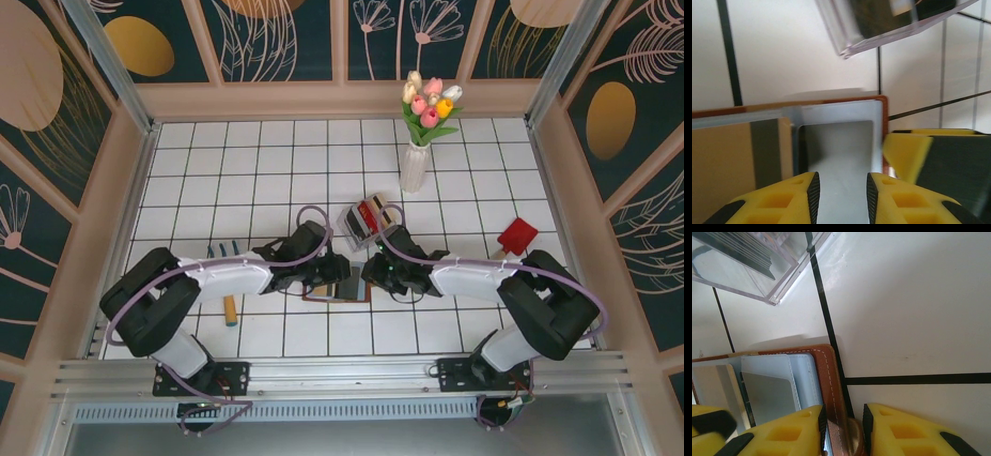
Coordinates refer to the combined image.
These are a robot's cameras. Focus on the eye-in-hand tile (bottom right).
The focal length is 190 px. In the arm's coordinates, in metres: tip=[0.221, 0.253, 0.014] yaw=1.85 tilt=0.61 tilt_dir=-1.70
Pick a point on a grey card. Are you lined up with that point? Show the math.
Grey card: pixel (769, 395)
Spot straight below the gripper: (845, 413)
Gap right in the image ≈ -0.049 m
Gap up in the image ≈ 0.000 m
Image right, in the arm's axes = (cos(yaw), sin(yaw)) = (cos(1.85), sin(1.85)) = (-0.276, 0.961)
Image up, in the arm's axes = (-sin(yaw), cos(yaw)) = (-0.961, -0.276)
Move = gap right × image right + gap up × image up = -0.049 × (-0.276, 0.961) + 0.000 × (-0.961, -0.276) = (0.014, -0.047) m
Goal = tip + move = (0.221, 0.253) + (0.014, -0.047) = (0.235, 0.206) m
Length of the move = √(0.014² + (-0.047)²) = 0.049 m
Lined up (within 0.02 m)? 0.049 ≥ 0.02, so no
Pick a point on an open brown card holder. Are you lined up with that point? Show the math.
Open brown card holder: pixel (827, 372)
Spot straight below the gripper: (845, 413)
Gap right in the image ≈ -0.008 m
Gap up in the image ≈ 0.022 m
Image right, in the arm's axes = (cos(yaw), sin(yaw)) = (cos(1.85), sin(1.85)) = (-0.276, 0.961)
Image up, in the arm's axes = (-sin(yaw), cos(yaw)) = (-0.961, -0.276)
Move = gap right × image right + gap up × image up = -0.008 × (-0.276, 0.961) + 0.022 × (-0.961, -0.276) = (-0.019, -0.014) m
Goal = tip + move = (0.221, 0.253) + (-0.019, -0.014) = (0.202, 0.239) m
Length of the move = √((-0.019)² + (-0.014)²) = 0.024 m
Lined up (within 0.02 m)? 0.024 ≥ 0.02, so no
